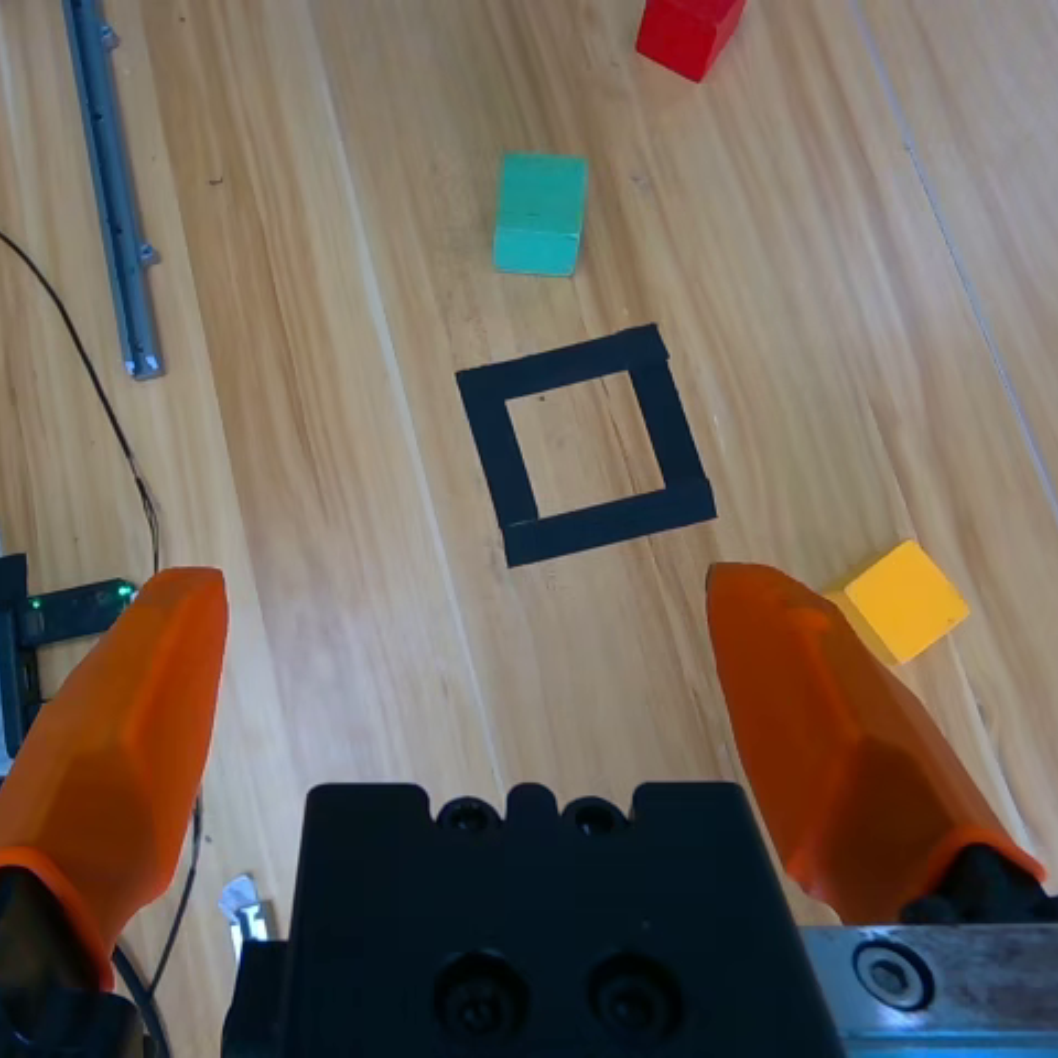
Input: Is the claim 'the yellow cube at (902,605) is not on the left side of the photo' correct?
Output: yes
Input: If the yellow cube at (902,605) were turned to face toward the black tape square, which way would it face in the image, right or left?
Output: left
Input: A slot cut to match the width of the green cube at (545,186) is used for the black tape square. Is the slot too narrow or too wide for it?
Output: too narrow
